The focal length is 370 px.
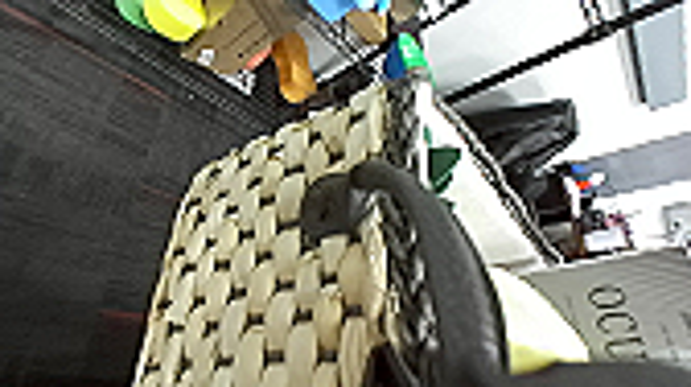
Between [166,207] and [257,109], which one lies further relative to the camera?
[257,109]

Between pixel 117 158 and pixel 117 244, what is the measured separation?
216 mm

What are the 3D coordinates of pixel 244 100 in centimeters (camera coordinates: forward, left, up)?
(130.9, 34.1, 36.6)

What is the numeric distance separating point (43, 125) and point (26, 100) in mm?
58

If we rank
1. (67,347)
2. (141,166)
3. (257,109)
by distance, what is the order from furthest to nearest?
1. (257,109)
2. (141,166)
3. (67,347)

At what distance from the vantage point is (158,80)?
1.053 metres

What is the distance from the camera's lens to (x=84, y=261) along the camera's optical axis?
0.793 meters

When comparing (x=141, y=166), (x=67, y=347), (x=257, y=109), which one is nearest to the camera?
(x=67, y=347)

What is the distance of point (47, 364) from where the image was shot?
698 mm

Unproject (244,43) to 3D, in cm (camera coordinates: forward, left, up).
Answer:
(87.3, 22.8, 38.1)

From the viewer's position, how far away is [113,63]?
96.1 centimetres

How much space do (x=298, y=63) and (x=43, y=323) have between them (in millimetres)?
889

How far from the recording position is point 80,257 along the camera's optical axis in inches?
31.03

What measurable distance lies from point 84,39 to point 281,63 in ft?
1.661

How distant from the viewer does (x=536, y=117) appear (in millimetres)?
1143

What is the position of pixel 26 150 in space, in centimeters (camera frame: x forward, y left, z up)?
(76.5, 65.6, 11.2)

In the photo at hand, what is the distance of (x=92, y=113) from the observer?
887 millimetres

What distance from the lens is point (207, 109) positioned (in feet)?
3.832

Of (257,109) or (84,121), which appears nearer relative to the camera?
(84,121)

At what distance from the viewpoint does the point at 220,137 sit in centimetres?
117.6

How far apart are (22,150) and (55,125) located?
3.51 inches

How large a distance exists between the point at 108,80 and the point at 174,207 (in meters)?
0.364

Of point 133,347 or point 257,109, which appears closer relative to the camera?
point 133,347
